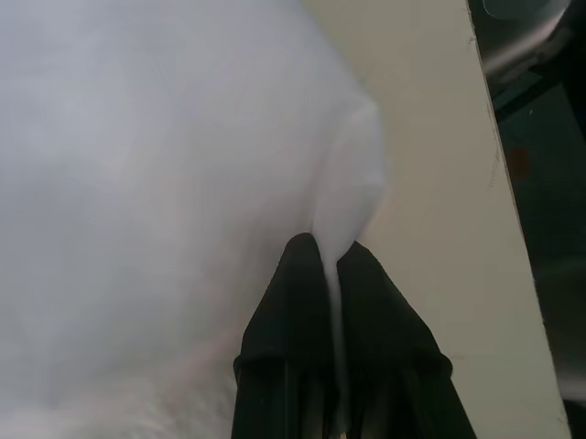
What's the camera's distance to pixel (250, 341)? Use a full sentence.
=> From the lens, pixel (250, 341) is about 62 mm away.
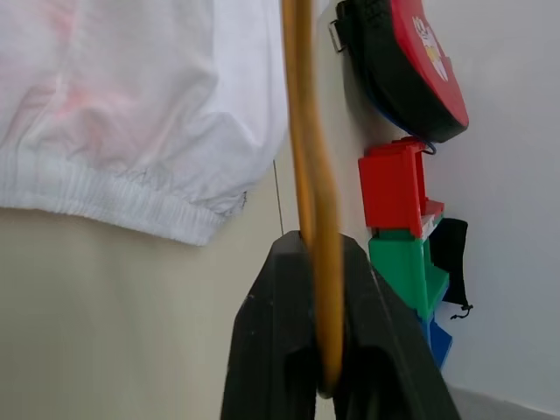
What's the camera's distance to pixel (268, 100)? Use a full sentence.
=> From the lens, pixel (268, 100) is about 271 mm away.
